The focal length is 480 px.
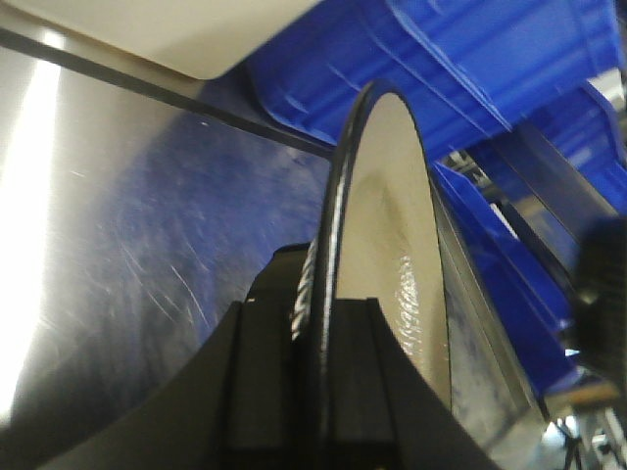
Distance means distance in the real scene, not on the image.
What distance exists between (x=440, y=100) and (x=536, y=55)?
0.12 m

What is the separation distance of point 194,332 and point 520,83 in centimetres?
52.0

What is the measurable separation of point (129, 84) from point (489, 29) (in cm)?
36.0

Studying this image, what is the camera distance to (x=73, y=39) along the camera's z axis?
338 mm

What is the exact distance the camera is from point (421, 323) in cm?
24.3

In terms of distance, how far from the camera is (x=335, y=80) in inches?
19.05

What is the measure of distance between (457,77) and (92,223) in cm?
42.1

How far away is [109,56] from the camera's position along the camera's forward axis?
0.36m

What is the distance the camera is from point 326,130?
571 mm

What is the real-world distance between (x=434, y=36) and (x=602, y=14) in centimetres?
20.5

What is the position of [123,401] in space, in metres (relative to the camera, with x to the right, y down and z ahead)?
(-0.090, 0.097, 0.250)

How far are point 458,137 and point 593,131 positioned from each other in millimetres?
364

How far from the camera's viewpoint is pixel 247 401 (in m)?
0.08

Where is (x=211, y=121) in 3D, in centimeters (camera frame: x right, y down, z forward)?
(-7.8, -8.0, 42.7)

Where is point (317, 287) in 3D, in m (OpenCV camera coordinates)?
(0.004, 0.015, 0.095)

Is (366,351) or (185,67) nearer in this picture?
(366,351)

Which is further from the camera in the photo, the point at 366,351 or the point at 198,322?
the point at 198,322

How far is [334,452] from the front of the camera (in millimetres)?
71

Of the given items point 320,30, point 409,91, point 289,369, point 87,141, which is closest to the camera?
point 289,369

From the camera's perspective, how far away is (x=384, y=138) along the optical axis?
0.20 metres

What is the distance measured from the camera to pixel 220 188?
0.39m

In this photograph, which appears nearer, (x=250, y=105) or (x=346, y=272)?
(x=346, y=272)

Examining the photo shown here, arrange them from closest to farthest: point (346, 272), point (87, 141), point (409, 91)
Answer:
point (346, 272), point (87, 141), point (409, 91)
